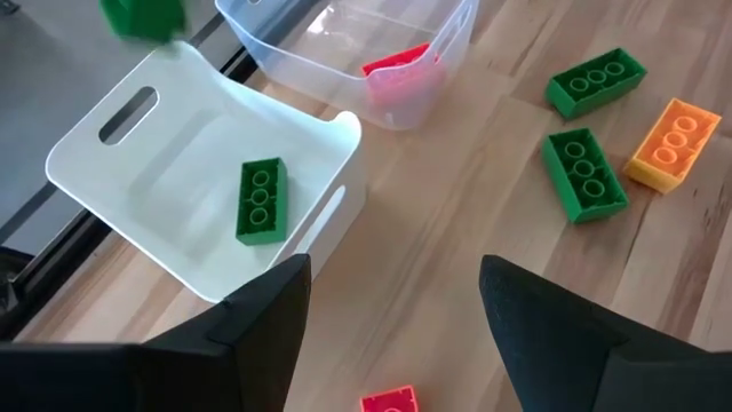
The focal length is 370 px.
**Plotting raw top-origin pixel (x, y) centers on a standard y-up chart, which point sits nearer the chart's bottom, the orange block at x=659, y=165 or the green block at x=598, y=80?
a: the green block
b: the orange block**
a

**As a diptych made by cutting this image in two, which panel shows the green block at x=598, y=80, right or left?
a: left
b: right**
b

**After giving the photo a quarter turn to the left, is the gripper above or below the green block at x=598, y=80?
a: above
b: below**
b

